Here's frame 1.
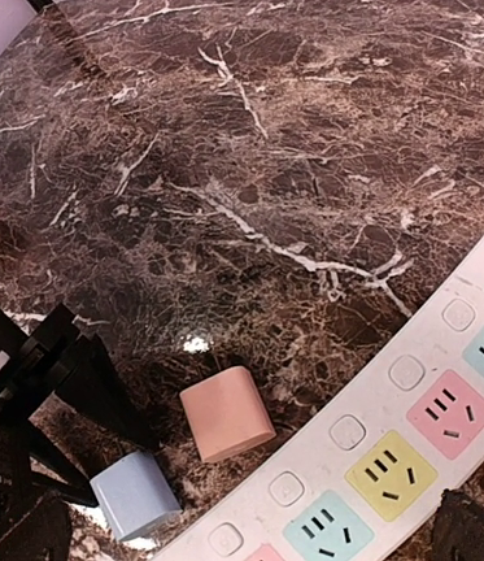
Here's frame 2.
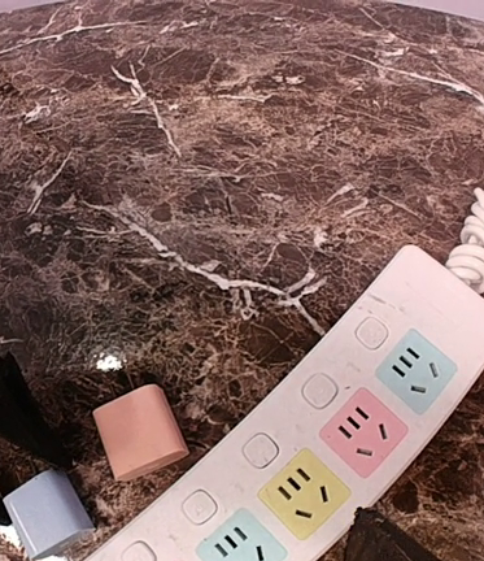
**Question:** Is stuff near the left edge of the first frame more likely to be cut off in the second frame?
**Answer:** Yes.

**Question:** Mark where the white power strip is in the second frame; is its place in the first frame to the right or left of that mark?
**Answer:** Right.

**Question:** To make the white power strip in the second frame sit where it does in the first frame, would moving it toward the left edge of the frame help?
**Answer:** No.

